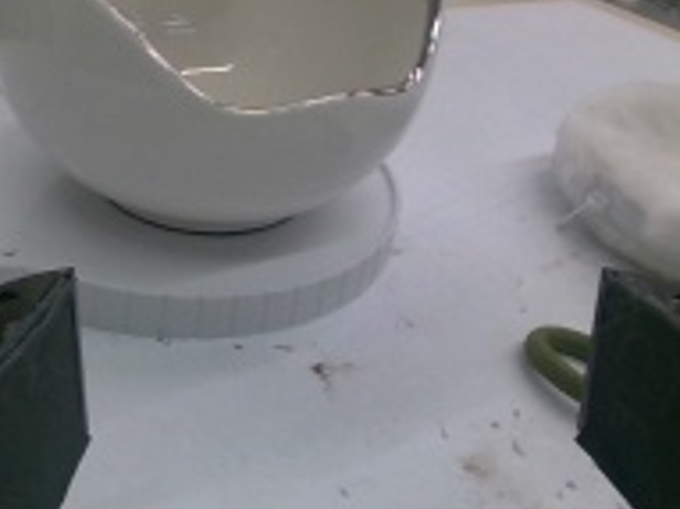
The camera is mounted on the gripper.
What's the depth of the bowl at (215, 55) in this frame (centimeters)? Approx. 28.7 centimeters.
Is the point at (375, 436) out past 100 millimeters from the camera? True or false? True.
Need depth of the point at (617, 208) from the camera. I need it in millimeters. Approx. 310 millimeters.
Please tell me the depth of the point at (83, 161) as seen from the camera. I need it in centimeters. Approx. 21.6 centimeters.
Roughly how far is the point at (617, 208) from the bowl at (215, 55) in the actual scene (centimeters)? Approx. 16.4 centimeters.
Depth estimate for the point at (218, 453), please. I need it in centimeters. Approx. 19.2 centimeters.
